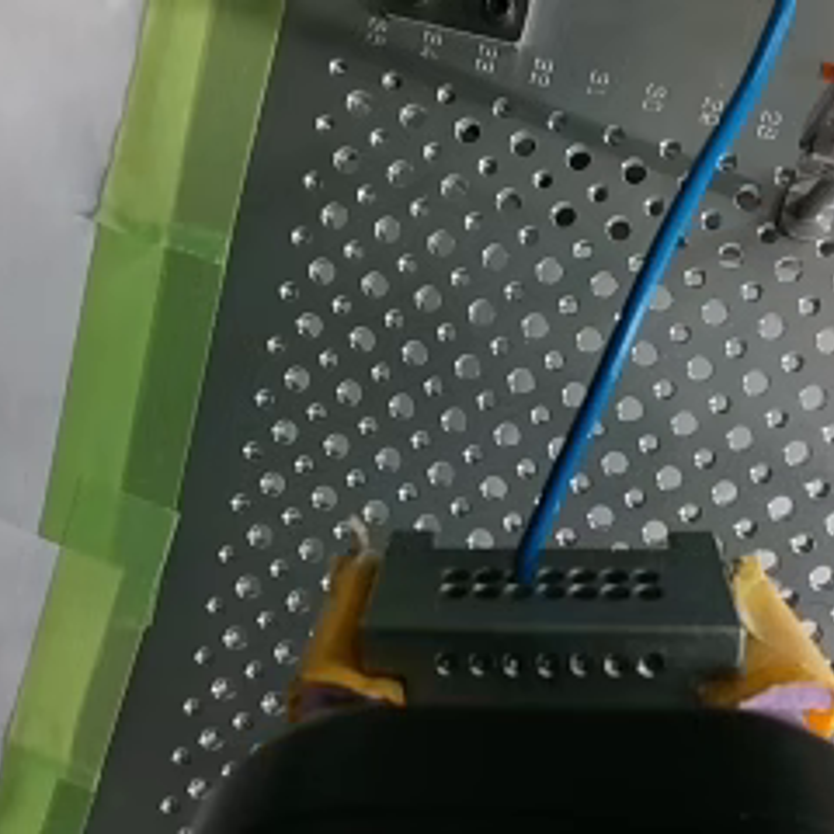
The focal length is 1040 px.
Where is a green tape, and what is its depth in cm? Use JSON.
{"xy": [185, 133], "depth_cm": 37.8}
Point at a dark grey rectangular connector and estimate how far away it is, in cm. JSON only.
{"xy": [509, 644], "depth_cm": 11.4}
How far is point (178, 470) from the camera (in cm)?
38.8
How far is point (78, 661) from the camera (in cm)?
39.9
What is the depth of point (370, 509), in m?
0.38
